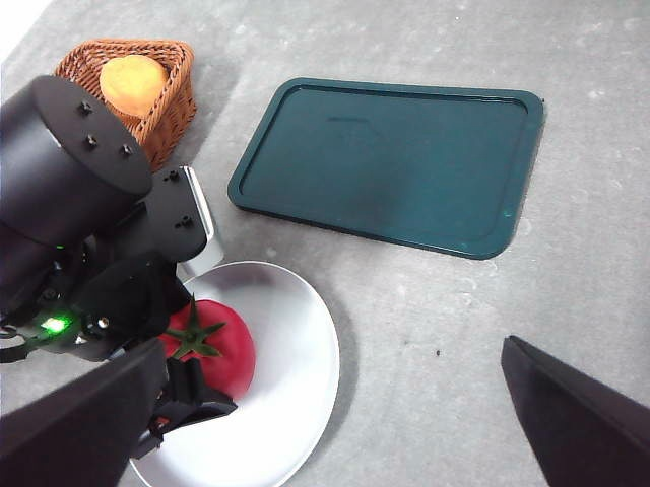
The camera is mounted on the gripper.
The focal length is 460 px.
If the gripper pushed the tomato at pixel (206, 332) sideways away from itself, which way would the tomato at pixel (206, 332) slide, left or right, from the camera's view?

left

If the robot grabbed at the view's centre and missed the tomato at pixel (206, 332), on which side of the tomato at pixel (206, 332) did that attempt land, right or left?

right

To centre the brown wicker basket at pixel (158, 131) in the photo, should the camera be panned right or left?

left

